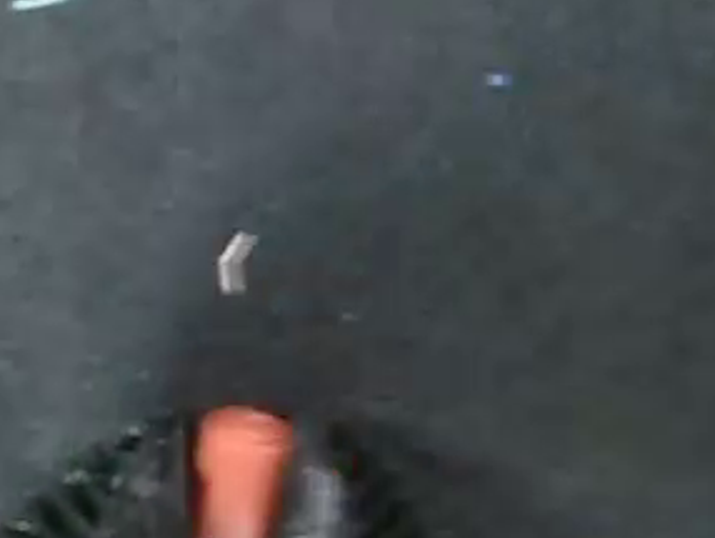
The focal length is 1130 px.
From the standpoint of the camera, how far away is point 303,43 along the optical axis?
0.110 metres

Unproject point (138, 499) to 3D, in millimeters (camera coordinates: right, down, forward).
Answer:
(-21, 22, 108)

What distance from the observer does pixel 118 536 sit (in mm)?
106

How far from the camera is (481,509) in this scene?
0.127 m

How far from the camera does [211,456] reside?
12.4cm

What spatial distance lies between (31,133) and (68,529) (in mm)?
39

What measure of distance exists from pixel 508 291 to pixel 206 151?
0.034m

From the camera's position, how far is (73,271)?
0.384ft

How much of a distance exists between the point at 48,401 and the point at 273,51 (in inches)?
1.78

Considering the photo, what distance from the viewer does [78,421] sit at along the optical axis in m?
0.123

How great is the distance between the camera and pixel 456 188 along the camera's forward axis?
4.50 inches

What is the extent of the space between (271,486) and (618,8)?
6.1 centimetres

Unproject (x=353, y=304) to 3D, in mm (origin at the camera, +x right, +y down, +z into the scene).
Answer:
(0, 4, 118)

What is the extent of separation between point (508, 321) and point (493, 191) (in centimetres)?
1.4

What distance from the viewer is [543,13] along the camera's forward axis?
4.31 inches

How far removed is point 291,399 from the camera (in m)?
0.123

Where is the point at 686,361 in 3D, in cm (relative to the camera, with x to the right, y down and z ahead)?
(3.4, 1.0, 12.2)

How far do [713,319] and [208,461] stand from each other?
55 mm
